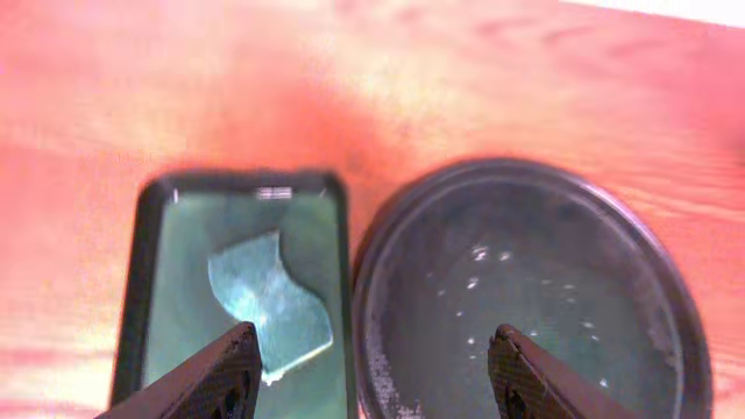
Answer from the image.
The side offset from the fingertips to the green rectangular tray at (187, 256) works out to 18 cm left.
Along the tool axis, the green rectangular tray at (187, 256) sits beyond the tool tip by 23 cm.
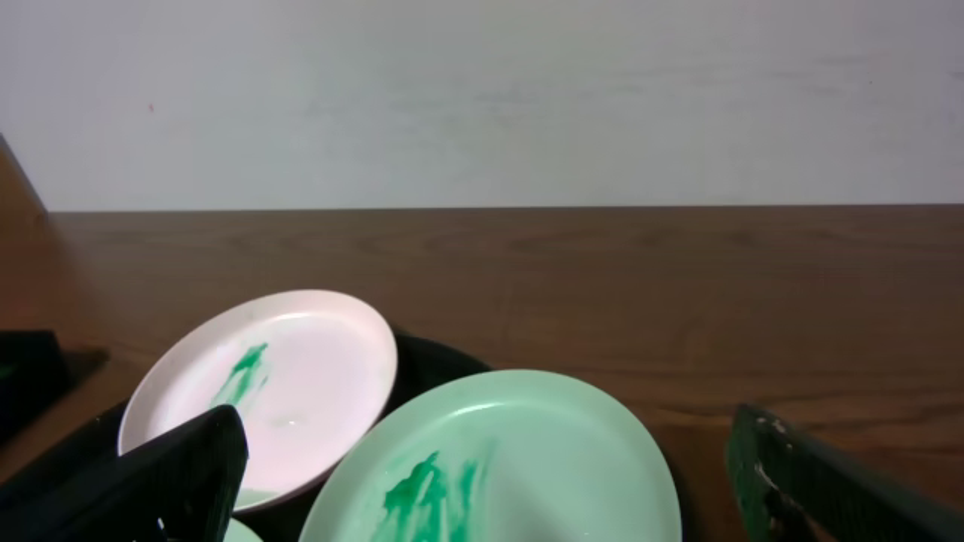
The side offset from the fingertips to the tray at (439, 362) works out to 3 cm left.
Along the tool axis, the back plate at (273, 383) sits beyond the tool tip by 21 cm.
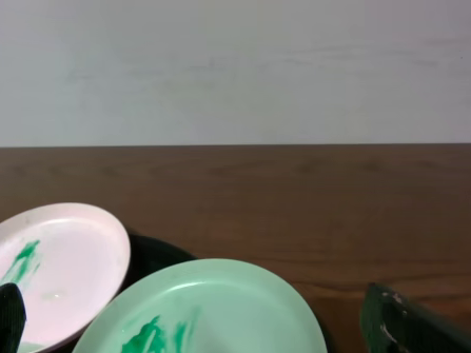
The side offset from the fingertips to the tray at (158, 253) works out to 3 cm left.
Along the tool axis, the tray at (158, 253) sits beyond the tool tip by 25 cm.
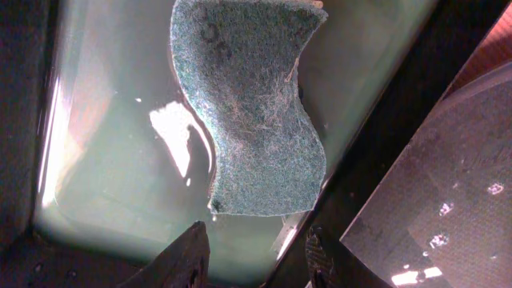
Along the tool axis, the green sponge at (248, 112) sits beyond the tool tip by 5 cm.
